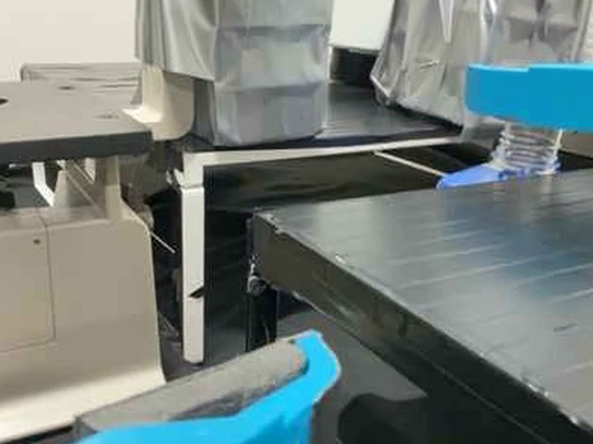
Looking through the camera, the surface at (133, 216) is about 38.7 cm away.
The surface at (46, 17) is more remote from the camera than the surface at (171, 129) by 51.8 cm.
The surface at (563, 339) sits 20.6 cm from the camera.
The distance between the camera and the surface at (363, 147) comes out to 48.8 cm.
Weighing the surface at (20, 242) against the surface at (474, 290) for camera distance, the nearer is the surface at (474, 290).
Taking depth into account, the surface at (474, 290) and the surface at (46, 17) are 85.8 cm apart.
